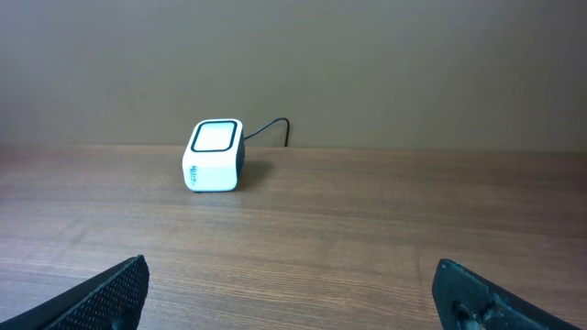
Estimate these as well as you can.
Question: What's the camera depth reading for point 287,205?
Answer: 44.6 cm.

Question: How far from the camera would you say point 217,177 is?
Answer: 47.8 cm.

Question: How far back from the lens is point 132,148?
Answer: 69.0 cm.

Question: Is point 56,146 less than 40 cm from the camera? Reply YES or NO.
Answer: NO.

Question: which is deeper point 190,108 or point 379,170
Answer: Point 190,108.

Question: Could you estimate how far point 319,104 is from the camera?
Answer: 58.9 cm.

Question: Could you tell me how far apart point 132,148 and point 319,104 really are?
Answer: 44.5 cm.

